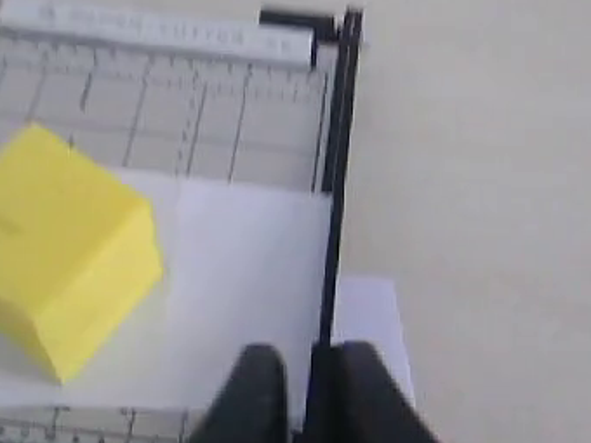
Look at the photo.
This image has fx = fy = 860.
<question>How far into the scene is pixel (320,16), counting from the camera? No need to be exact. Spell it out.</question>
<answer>forty-five centimetres</answer>
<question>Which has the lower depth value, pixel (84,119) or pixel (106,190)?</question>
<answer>pixel (106,190)</answer>
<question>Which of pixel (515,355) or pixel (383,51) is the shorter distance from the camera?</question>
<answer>pixel (515,355)</answer>
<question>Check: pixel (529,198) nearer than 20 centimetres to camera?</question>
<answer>no</answer>
